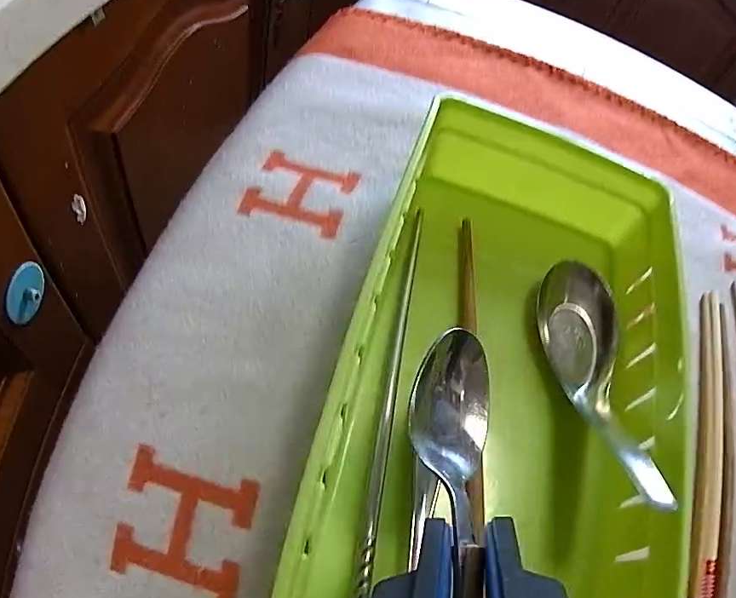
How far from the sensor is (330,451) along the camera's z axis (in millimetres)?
141

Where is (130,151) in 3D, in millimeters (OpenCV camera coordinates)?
(-178, -116, 354)

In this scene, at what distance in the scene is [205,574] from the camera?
145mm

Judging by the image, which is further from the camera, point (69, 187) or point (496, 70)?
point (496, 70)

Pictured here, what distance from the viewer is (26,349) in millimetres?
277

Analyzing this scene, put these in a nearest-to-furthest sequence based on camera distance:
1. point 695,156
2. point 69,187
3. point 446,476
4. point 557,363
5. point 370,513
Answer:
point 446,476 < point 370,513 < point 557,363 < point 69,187 < point 695,156

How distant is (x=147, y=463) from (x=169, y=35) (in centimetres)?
32.4

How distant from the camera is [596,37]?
40.5 centimetres

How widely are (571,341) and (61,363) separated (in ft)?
1.06

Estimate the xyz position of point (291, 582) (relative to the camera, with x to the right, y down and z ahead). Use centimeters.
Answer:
(-2.1, 6.7, 11.2)

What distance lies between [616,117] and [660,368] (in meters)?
0.23

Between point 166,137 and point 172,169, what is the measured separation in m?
0.04

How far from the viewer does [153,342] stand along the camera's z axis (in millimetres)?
187

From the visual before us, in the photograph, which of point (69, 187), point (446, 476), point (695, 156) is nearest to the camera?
point (446, 476)

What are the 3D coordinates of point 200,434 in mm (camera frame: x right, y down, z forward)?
(-59, 44, 170)

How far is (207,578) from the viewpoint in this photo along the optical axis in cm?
14.4

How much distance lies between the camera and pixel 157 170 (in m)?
0.40

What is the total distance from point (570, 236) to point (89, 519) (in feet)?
0.79

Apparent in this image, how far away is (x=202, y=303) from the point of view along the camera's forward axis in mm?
198

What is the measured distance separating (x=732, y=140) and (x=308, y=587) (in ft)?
1.53

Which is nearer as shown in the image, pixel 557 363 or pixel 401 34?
pixel 557 363

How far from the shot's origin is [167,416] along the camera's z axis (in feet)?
0.56

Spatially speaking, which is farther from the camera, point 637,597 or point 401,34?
point 401,34
